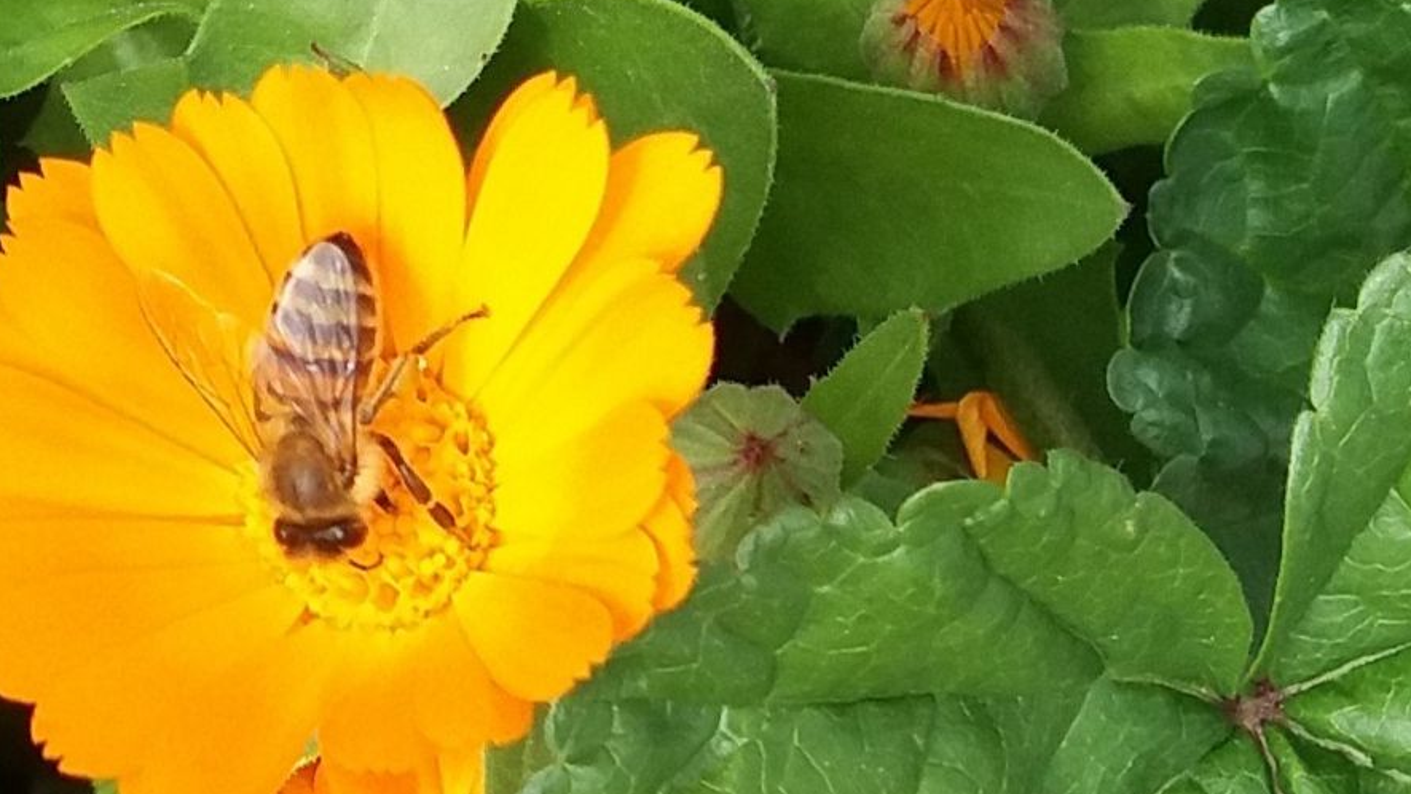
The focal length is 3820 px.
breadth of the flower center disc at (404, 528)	1.1 cm.
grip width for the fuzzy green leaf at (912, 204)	1.0 cm.
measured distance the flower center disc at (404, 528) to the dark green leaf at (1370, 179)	4.9 cm.
